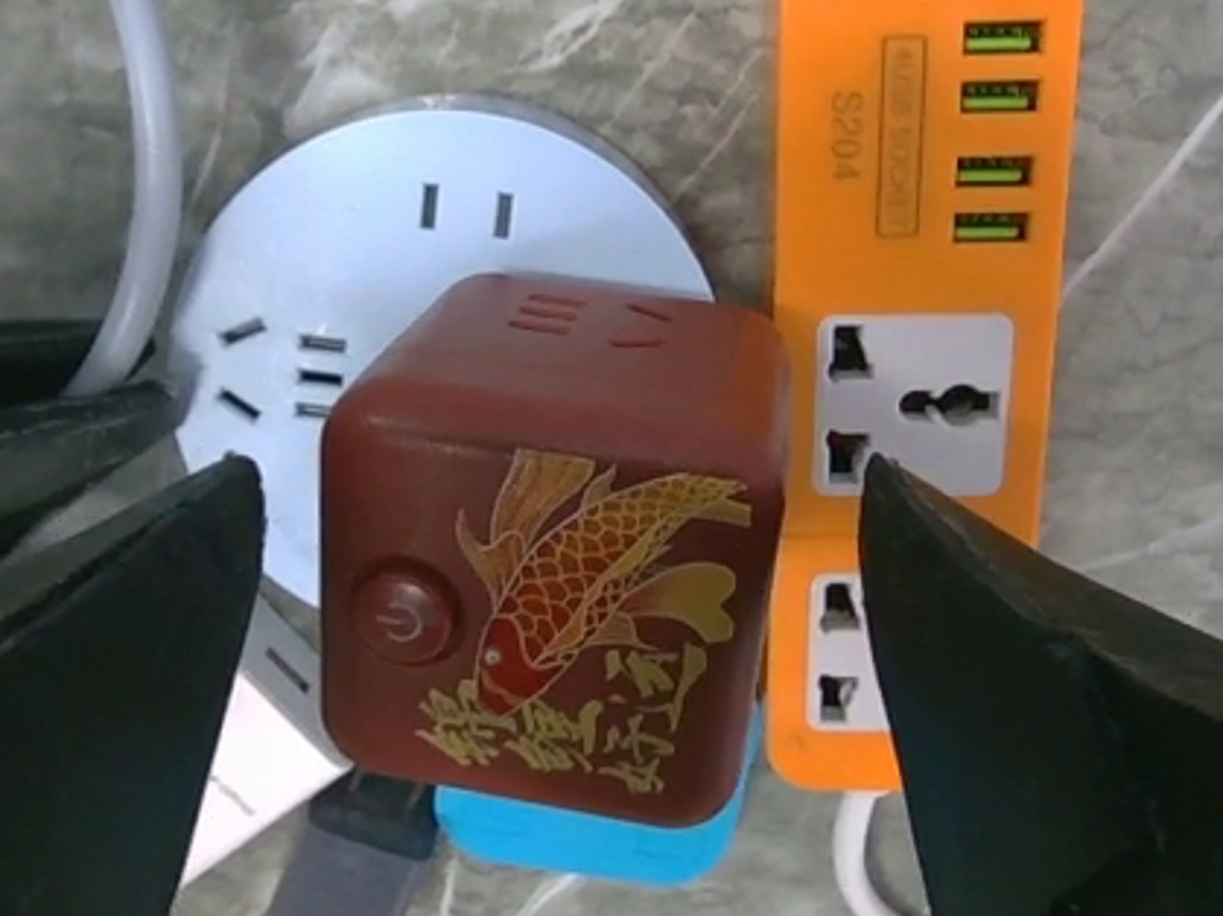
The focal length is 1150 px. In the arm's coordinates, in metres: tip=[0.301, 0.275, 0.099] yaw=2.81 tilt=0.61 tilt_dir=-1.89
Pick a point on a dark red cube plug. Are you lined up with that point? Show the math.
Dark red cube plug: at (558, 529)
Where the gripper would land if it went straight down: (552, 492)
Gap right in the image: about 0.002 m
Gap up in the image: about 0.002 m
Image right, in the arm's axes = (cos(yaw), sin(yaw)) = (cos(2.81), sin(2.81)) = (-0.946, 0.326)
Image up, in the arm's axes = (-sin(yaw), cos(yaw)) = (-0.326, -0.946)
Move = gap right * image right + gap up * image up = 0.002 * (-0.946, 0.326) + 0.002 * (-0.326, -0.946) = (-0.003, -0.001) m
New position = tip + move = (0.301, 0.275) + (-0.003, -0.001) = (0.298, 0.274) m
Length of the move = sqrt((-0.003)^2 + (-0.001)^2) = 0.003 m
Lined up (within 0.02 m)? 0.003 < 0.02, so yes
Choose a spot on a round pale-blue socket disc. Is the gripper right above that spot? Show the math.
Round pale-blue socket disc: at (395, 211)
Where the gripper would land if it went straight down: (552, 492)
Gap right in the image: about -0.030 m
Gap up in the image: about 0.029 m
Image right, in the arm's axes = (cos(yaw), sin(yaw)) = (cos(2.81), sin(2.81)) = (-0.946, 0.326)
Image up, in the arm's axes = (-sin(yaw), cos(yaw)) = (-0.326, -0.946)
Move = gap right * image right + gap up * image up = -0.030 * (-0.946, 0.326) + 0.029 * (-0.326, -0.946) = (0.019, -0.037) m
New position = tip + move = (0.301, 0.275) + (0.019, -0.037) = (0.320, 0.238) m
Length of the move = sqrt(0.019^2 + (-0.037)^2) = 0.042 m
Lined up (within 0.02 m)? 0.042 >= 0.02, so no
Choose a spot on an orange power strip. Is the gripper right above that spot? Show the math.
Orange power strip: at (923, 389)
Where the gripper would land if it went straight down: (552, 492)
Gap right in the image: about 0.062 m
Gap up in the image: about -0.003 m
Image right, in the arm's axes = (cos(yaw), sin(yaw)) = (cos(2.81), sin(2.81)) = (-0.946, 0.326)
Image up, in the arm's axes = (-sin(yaw), cos(yaw)) = (-0.326, -0.946)
Move = gap right * image right + gap up * image up = 0.062 * (-0.946, 0.326) + (-0.003) * (-0.326, -0.946) = (-0.058, 0.023) m
New position = tip + move = (0.301, 0.275) + (-0.058, 0.023) = (0.243, 0.298) m
Length of the move = sqrt((-0.058)^2 + 0.023^2) = 0.062 m
Lined up (within 0.02 m)? 0.062 >= 0.02, so no
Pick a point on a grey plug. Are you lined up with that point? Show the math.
Grey plug: at (354, 882)
Where the gripper would land if it went straight down: (552, 492)
Gap right in the image: about -0.047 m
Gap up in the image: about -0.110 m
Image right, in the arm's axes = (cos(yaw), sin(yaw)) = (cos(2.81), sin(2.81)) = (-0.946, 0.326)
Image up, in the arm's axes = (-sin(yaw), cos(yaw)) = (-0.326, -0.946)
Move = gap right * image right + gap up * image up = -0.047 * (-0.946, 0.326) + (-0.110) * (-0.326, -0.946) = (0.080, 0.089) m
New position = tip + move = (0.301, 0.275) + (0.080, 0.089) = (0.381, 0.364) m
Length of the move = sqrt(0.080^2 + 0.089^2) = 0.120 m
Lined up (within 0.02 m)? 0.120 >= 0.02, so no
